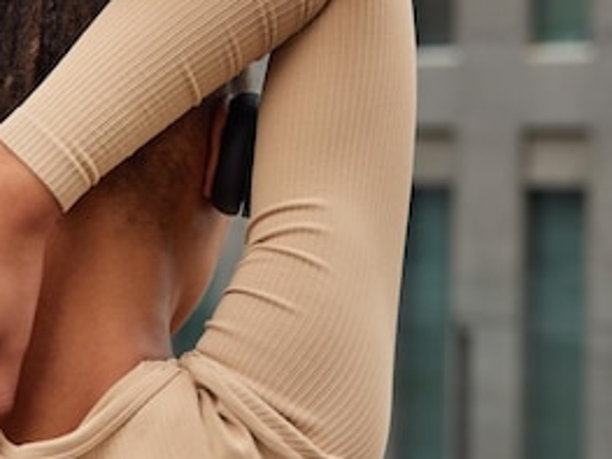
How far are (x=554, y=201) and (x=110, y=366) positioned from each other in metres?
13.4

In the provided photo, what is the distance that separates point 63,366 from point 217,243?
0.75 ft

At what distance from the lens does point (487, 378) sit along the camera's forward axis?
47.2ft

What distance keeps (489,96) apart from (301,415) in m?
13.3

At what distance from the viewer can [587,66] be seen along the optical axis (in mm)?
13955

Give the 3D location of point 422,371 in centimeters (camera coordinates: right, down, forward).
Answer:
(109, 133, 1485)

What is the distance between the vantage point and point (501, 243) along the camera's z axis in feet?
47.3

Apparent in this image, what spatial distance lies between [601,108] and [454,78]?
1414 mm

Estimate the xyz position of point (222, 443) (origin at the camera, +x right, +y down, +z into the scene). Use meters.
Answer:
(-0.07, 0.17, 1.26)

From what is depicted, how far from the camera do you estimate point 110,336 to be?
52.8 inches

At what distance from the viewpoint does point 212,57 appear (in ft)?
4.07

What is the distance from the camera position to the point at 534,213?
1459 centimetres

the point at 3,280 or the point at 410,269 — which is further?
the point at 410,269

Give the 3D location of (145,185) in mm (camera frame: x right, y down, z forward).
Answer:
(-140, -38, 1354)

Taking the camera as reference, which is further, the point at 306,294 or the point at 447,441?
the point at 447,441

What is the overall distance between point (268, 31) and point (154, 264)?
0.25m

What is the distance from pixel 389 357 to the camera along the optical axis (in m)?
1.32

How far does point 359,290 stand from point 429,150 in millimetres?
13611

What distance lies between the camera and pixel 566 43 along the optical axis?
47.2ft

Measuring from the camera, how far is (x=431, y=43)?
49.8ft

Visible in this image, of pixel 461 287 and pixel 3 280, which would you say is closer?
pixel 3 280
